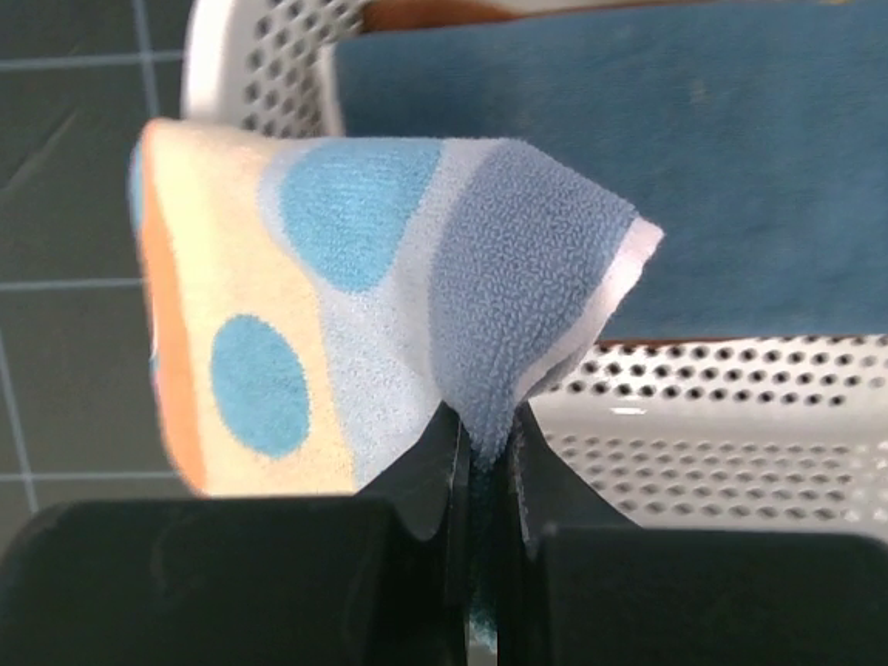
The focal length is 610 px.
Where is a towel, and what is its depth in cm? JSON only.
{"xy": [800, 141], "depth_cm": 23.5}
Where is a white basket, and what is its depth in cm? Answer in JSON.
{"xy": [853, 434], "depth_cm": 29.8}
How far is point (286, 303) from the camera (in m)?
0.170
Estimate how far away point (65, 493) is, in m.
0.341
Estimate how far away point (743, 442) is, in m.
0.298
